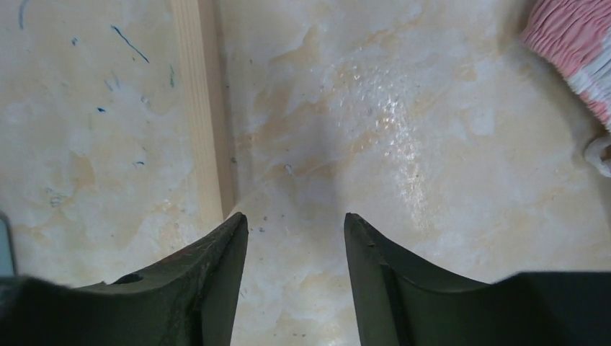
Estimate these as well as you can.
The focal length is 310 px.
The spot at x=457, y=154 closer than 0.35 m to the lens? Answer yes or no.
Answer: yes
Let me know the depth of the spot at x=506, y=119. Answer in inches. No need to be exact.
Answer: 6
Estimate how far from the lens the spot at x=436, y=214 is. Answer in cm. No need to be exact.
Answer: 17
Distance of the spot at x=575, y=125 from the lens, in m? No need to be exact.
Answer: 0.16
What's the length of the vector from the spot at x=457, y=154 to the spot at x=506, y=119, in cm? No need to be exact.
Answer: 3
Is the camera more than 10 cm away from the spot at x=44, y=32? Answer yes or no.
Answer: yes
